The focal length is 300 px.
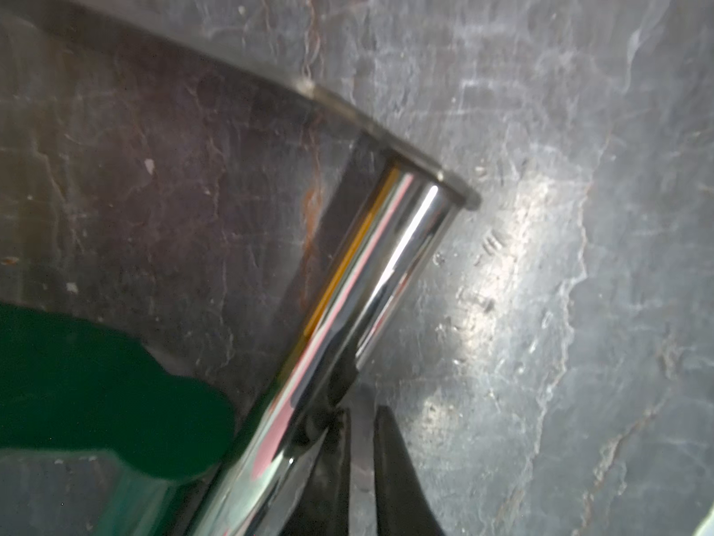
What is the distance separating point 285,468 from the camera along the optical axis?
0.333 ft

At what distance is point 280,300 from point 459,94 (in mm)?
83

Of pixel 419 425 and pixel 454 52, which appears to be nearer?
pixel 454 52

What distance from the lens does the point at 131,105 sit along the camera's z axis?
3.77 inches

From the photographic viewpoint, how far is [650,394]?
0.10 meters

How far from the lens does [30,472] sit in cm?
12.5

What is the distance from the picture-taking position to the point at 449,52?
0.283 feet

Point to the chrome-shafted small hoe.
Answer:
[368,301]

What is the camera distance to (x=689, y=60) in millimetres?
82

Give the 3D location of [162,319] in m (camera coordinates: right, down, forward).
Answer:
(-0.070, 0.017, 0.108)

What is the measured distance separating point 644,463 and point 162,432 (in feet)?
0.51

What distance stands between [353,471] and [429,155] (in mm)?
107

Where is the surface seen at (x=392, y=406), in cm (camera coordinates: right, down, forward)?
(1.3, 4.6, 10.6)

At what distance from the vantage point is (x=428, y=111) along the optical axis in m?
0.09

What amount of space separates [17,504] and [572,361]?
0.738 feet

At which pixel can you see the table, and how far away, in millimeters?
(623, 278), 93 millimeters

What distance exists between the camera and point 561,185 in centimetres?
9.0
